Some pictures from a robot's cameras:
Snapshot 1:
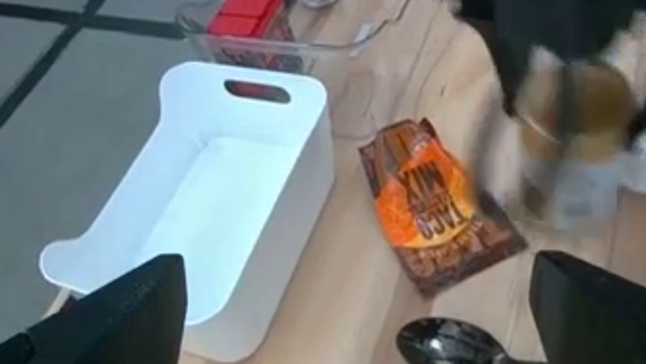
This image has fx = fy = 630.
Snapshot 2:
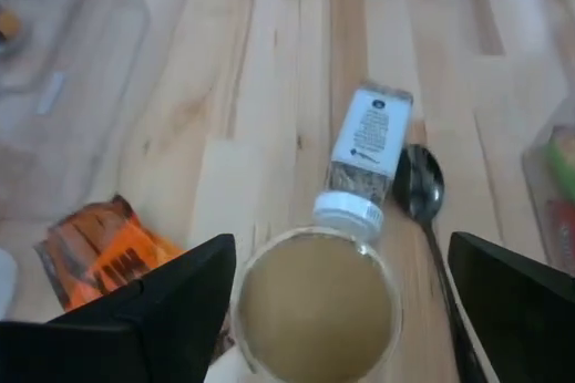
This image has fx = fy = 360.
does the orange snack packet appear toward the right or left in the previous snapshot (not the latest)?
right
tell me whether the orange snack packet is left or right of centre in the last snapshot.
left
